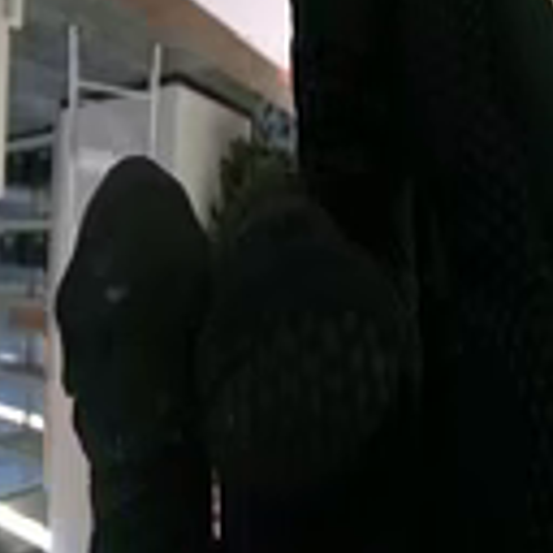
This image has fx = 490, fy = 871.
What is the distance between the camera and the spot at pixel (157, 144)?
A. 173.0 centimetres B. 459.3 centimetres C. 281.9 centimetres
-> C.
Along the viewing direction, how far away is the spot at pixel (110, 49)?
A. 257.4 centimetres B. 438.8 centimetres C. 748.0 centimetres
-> A.
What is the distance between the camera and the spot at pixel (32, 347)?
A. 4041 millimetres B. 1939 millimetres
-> A.
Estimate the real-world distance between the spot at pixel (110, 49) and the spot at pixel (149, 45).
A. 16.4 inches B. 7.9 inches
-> B.
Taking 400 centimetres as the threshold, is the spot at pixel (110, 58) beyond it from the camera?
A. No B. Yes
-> A.
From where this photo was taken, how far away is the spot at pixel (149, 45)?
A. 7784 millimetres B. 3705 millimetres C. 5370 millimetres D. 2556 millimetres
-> D.
